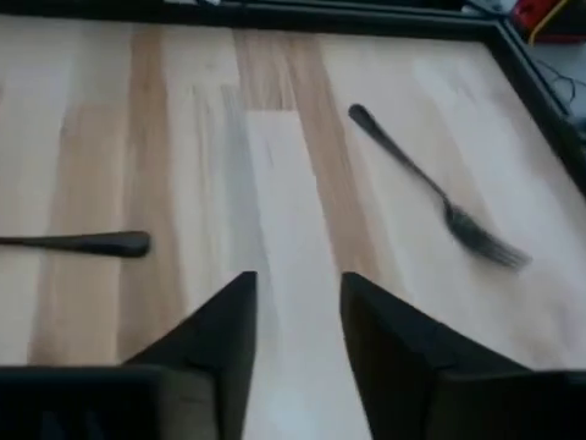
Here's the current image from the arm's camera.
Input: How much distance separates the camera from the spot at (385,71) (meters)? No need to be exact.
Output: 0.38 meters.
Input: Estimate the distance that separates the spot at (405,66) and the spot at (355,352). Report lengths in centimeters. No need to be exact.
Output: 36 centimeters.
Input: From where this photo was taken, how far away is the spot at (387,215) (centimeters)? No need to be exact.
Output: 29 centimeters.
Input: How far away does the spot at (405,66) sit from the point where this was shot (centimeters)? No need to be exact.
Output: 39 centimeters.
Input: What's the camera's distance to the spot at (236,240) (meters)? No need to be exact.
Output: 0.25 meters.
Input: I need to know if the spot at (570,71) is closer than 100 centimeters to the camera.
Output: No.
